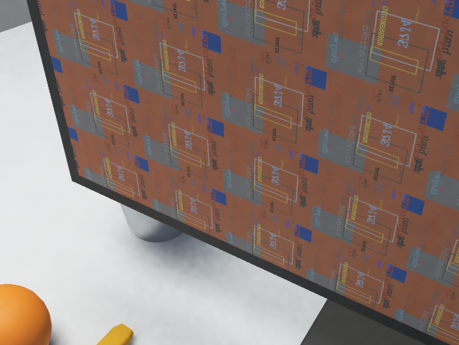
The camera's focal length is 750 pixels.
Please estimate how far the surface at x=447, y=57 lies from the surface at x=193, y=169. (Unit: meters) Tell me briefly. Close to 0.18 meters.
Depth check: is the surface at x=193, y=169 in front of the surface at x=93, y=215 from the camera's point of view? True or false? true
Tell which is farther away: the surface at x=36, y=308 or the surface at x=405, y=267. Answer in a sentence. I think the surface at x=36, y=308.
what's the real distance the surface at x=405, y=267 to the surface at x=234, y=232
(Unit: meters) Tell me briefly. approx 0.11 meters
How much farther from the viewer is the surface at x=204, y=220 than the surface at x=447, y=57 (meters)? Answer in a sentence. The surface at x=204, y=220 is farther by 0.17 meters.
Depth of the surface at x=234, y=232 from the viewer (meters)? Answer in a sentence. The depth is 0.46 meters.
Let me check the distance from the surface at x=36, y=308 to the surface at x=93, y=215. (Unit: meters) Tell me briefly. Close to 0.13 meters.
